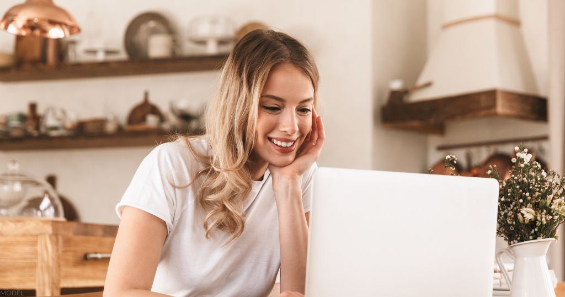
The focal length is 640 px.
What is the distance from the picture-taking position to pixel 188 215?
157 cm

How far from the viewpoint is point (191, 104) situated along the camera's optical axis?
3893mm

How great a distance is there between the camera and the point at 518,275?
1289 millimetres

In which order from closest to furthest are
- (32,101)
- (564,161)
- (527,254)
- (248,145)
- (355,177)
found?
1. (355,177)
2. (527,254)
3. (248,145)
4. (564,161)
5. (32,101)

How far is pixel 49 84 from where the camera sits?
4.21 metres

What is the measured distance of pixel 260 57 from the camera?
1572 mm

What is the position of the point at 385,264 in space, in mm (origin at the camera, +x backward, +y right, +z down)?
(-1100, 176, 198)

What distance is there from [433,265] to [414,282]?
0.15ft

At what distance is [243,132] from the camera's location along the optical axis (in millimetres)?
1614

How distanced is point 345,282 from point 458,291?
0.76ft

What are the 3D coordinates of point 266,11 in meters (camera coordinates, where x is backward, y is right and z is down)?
(-3.96, -0.10, -0.84)

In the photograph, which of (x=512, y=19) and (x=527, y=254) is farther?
(x=512, y=19)

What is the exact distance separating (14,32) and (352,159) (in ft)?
6.35

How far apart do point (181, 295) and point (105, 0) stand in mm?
3054

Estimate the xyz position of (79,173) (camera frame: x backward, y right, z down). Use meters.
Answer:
(-4.15, -1.31, 0.16)

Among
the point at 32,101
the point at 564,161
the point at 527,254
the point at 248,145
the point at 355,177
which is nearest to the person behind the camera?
the point at 355,177

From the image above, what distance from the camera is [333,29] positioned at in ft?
12.6

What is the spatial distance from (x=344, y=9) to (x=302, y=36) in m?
0.30

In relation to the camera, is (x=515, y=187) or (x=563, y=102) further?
(x=563, y=102)

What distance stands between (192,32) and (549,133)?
211cm

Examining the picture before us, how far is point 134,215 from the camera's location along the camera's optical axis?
1402 millimetres

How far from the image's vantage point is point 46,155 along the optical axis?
421 cm

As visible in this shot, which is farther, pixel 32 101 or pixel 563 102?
pixel 32 101
